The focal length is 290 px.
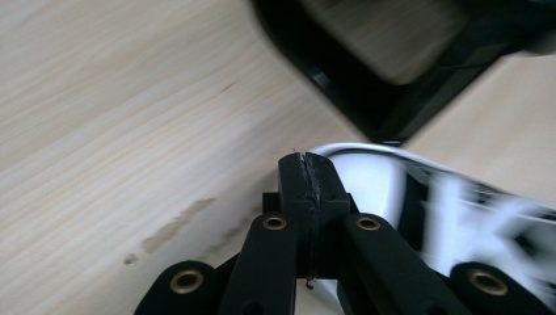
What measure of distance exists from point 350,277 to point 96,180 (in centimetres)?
15.8

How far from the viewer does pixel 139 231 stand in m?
0.157

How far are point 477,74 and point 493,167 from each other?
91 mm

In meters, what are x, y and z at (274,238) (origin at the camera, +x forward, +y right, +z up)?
(0.067, -0.001, -0.019)

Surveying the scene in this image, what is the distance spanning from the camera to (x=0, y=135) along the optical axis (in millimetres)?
174

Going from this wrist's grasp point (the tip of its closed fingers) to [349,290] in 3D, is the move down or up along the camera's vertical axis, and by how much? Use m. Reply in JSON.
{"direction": "down", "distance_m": 0.026}

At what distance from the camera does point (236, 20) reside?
8.61 inches

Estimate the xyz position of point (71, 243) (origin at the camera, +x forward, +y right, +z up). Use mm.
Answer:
(153, -112, -46)

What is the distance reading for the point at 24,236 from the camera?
0.503 ft

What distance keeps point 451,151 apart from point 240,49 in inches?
6.35

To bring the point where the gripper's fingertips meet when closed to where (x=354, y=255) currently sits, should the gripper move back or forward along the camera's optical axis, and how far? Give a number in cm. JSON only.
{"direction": "back", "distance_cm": 4.7}

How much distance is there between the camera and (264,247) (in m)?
0.064

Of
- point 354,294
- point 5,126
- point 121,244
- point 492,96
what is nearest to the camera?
point 354,294

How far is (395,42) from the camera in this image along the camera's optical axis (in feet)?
0.717

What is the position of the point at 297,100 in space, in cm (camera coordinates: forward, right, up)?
(19.4, 1.3, 3.9)

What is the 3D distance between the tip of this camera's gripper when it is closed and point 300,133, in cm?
7.5

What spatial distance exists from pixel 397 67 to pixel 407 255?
0.183 metres

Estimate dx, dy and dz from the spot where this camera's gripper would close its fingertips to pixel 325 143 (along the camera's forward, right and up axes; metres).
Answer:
(0.069, 0.021, 0.016)

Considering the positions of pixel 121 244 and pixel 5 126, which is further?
pixel 5 126

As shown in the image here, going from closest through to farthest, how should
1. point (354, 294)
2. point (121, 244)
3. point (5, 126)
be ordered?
point (354, 294)
point (121, 244)
point (5, 126)

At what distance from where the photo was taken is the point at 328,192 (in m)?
0.083

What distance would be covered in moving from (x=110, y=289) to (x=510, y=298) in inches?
6.49

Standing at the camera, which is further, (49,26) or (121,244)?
(49,26)

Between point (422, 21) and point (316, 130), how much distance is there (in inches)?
5.39

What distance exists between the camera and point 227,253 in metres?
0.155

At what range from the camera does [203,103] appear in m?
0.190

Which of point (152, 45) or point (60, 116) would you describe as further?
point (152, 45)
